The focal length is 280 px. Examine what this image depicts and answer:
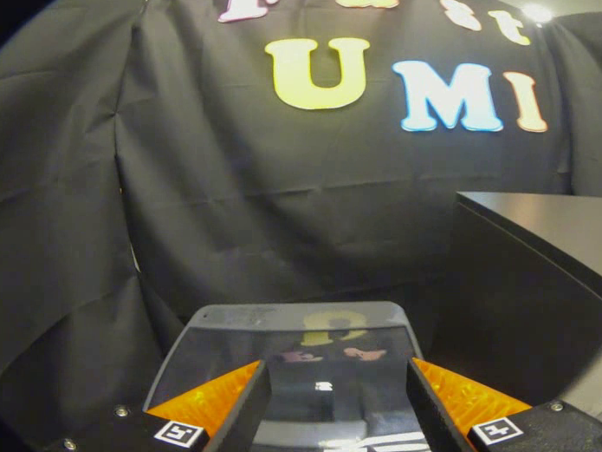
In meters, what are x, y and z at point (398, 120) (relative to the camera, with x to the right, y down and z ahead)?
(0.276, -0.370, 0.760)

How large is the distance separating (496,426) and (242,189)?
2.500ft

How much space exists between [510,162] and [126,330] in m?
1.329

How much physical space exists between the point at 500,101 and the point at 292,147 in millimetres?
740

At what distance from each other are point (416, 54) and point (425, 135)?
34.3 centimetres

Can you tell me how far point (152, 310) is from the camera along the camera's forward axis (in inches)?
28.22

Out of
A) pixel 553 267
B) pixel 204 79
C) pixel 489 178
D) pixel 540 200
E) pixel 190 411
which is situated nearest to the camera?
pixel 190 411

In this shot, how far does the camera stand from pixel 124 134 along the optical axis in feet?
2.072

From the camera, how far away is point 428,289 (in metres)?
0.810

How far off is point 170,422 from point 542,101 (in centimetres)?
133.5

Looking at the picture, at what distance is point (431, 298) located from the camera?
2.668ft

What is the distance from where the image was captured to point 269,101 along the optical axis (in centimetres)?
72.7

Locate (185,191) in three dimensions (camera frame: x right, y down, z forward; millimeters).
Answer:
(-313, -110, 719)

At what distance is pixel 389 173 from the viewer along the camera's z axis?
2.553 feet

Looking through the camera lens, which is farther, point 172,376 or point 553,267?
point 172,376

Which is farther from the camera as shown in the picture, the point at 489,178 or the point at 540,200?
the point at 489,178

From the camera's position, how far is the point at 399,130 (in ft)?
2.507

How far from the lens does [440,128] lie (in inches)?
29.69

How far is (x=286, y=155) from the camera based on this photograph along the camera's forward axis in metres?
0.756

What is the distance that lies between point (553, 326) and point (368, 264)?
637 mm

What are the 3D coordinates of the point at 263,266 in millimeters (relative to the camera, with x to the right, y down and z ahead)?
(-105, 127, 774)

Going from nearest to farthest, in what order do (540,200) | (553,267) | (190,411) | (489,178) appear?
1. (190,411)
2. (553,267)
3. (540,200)
4. (489,178)
